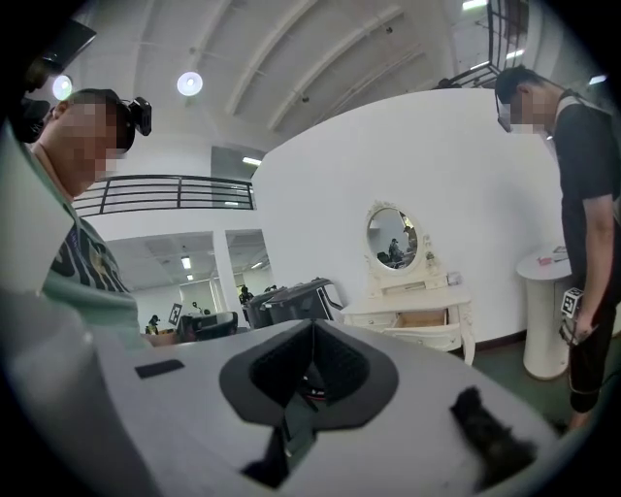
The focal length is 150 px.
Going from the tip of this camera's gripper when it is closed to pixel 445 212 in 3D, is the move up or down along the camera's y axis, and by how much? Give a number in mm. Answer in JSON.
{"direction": "up", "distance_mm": 326}

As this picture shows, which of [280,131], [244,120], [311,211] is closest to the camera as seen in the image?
[311,211]

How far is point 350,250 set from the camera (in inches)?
61.27

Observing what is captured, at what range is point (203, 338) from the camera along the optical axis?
0.249 m

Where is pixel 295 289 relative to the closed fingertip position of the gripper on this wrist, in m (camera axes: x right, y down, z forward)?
(-0.162, 0.351, 1.250)

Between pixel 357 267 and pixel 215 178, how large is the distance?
3.563 m

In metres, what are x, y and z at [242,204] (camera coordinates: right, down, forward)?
(-1.637, -0.992, 3.108)

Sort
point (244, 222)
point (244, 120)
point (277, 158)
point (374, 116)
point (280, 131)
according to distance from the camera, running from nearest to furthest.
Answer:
point (374, 116)
point (277, 158)
point (244, 222)
point (244, 120)
point (280, 131)

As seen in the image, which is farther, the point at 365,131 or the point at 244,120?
the point at 244,120

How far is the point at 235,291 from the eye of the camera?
7.575 feet

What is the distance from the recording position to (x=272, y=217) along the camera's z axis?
2.668 m

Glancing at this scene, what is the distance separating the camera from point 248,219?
293.3 cm

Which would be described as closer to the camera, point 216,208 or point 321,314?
point 321,314

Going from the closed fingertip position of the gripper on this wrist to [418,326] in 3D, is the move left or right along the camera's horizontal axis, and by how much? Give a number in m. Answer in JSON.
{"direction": "right", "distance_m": 0.716}

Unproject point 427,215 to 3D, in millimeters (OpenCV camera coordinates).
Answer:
(917, -260, 988)

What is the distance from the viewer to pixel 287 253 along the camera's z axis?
242.2 cm

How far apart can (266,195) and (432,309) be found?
300.7 cm

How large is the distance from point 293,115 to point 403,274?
226.75 inches

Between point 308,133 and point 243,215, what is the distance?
2.013 m

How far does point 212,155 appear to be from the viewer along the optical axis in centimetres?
330.7

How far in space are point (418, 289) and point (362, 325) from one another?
0.553 meters

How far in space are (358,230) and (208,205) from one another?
294.9 centimetres

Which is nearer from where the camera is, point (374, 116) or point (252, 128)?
point (374, 116)

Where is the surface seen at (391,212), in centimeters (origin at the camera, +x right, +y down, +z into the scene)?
(71.2, -32.1, 122.1)

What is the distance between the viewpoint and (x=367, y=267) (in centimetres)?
143.6

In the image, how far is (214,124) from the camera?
306.0 cm

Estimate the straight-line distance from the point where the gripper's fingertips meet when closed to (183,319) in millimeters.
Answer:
340
